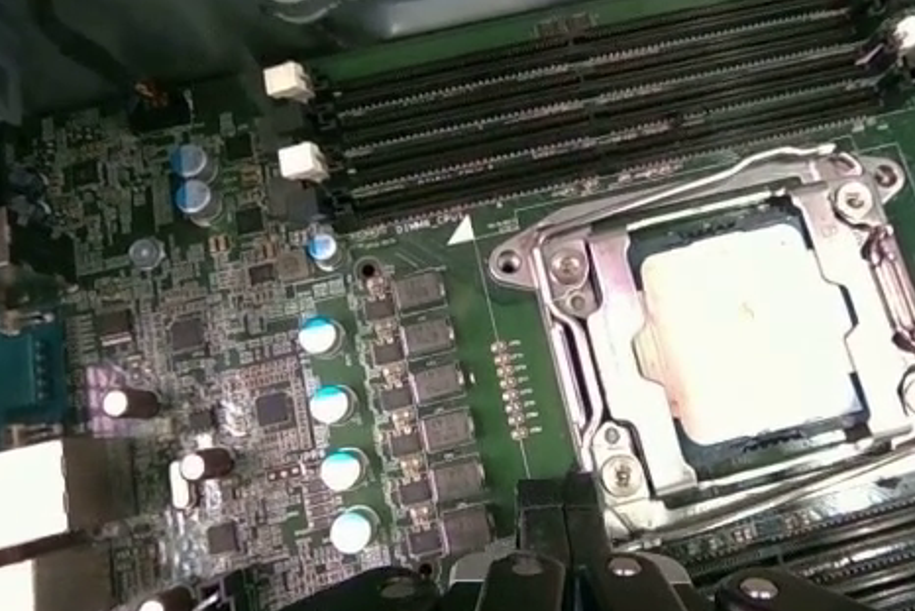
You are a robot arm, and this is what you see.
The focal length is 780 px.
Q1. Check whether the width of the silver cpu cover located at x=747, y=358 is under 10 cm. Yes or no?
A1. Yes

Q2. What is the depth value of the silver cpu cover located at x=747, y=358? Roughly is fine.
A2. Roughly 17 cm

